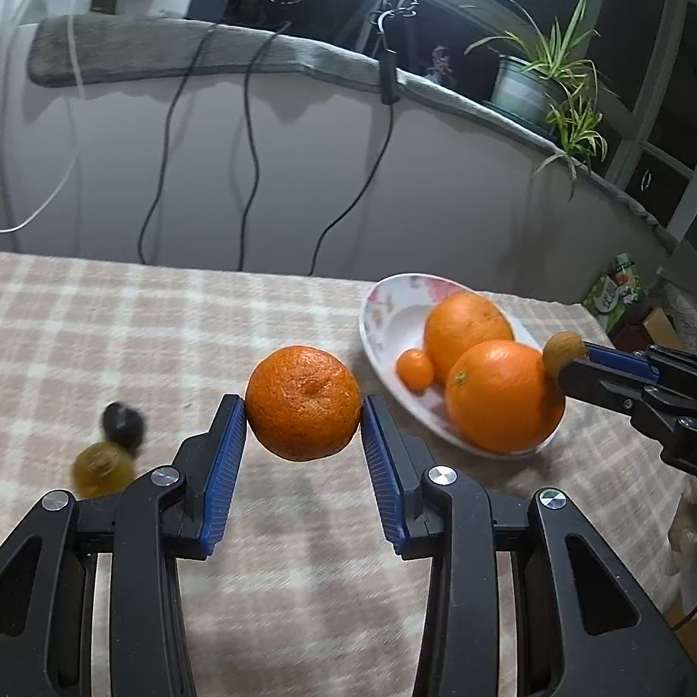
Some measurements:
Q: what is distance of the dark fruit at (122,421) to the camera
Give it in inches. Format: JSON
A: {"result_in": 6.4}
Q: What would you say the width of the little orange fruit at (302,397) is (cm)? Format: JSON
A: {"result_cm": 3.6}
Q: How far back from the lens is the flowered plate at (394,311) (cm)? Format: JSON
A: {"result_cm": 28.6}
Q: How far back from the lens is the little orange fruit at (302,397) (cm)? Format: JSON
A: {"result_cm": 11.0}
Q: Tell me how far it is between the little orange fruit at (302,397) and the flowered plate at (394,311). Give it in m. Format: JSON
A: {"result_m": 0.191}
